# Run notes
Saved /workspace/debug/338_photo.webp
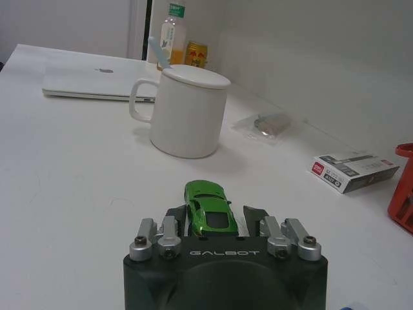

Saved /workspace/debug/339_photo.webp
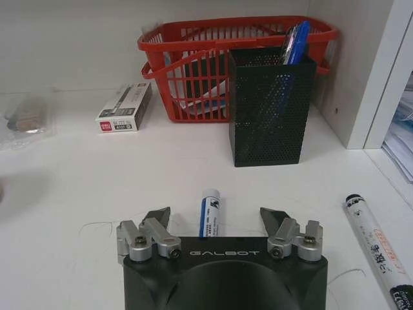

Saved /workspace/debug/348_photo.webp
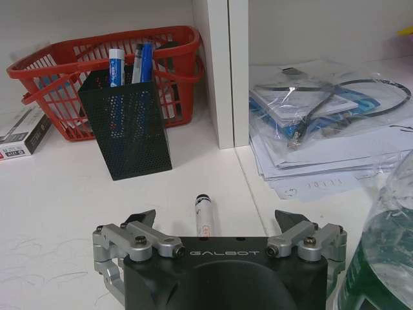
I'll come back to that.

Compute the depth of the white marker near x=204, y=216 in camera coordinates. 22.0 centimeters
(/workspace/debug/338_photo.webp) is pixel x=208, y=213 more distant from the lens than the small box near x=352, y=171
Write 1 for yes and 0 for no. 0
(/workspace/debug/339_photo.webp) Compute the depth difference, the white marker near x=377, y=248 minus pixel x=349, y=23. -10.7 centimeters
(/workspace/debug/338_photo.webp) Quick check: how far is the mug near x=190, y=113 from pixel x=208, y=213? 13.0 centimeters
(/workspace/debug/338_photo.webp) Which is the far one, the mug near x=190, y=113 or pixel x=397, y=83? pixel x=397, y=83
